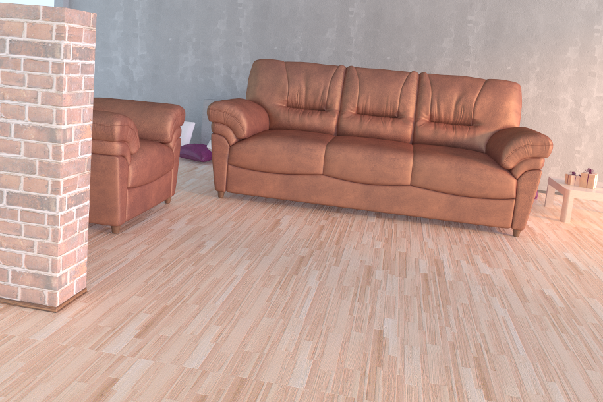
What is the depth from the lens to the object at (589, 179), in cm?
426.5
